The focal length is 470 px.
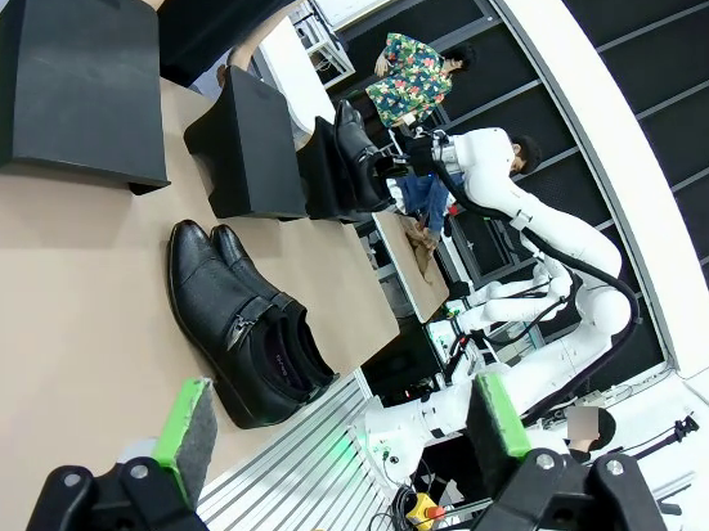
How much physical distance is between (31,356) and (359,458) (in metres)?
0.874

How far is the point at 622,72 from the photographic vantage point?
13.045ft

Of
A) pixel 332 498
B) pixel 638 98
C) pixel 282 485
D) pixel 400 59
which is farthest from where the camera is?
pixel 638 98

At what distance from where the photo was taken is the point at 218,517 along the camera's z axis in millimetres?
590

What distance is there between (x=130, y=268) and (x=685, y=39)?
17.964 ft

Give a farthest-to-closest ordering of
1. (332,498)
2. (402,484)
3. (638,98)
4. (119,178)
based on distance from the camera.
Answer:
(638,98), (402,484), (332,498), (119,178)

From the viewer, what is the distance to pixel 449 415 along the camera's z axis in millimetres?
1062

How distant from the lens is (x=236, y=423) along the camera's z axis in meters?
0.522

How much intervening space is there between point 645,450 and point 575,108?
173.63 inches

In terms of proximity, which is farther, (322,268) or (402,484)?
(402,484)

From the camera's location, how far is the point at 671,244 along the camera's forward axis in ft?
13.396

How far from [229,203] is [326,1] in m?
5.194

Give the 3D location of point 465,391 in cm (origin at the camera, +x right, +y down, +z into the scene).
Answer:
(27.0, 30.7, 108.8)

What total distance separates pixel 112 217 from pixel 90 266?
7.9cm

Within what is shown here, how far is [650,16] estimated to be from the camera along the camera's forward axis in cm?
372.0

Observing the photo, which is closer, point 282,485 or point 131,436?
point 131,436

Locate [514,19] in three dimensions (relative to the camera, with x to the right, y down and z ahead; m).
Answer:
(1.717, -2.613, 4.312)

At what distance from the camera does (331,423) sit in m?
1.010

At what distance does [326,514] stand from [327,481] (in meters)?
0.079

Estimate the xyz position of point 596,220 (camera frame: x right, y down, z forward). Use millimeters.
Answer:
(2578, -470, 4507)

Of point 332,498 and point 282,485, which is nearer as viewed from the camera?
point 282,485

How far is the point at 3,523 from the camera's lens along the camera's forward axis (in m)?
0.225

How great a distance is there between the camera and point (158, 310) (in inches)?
19.33
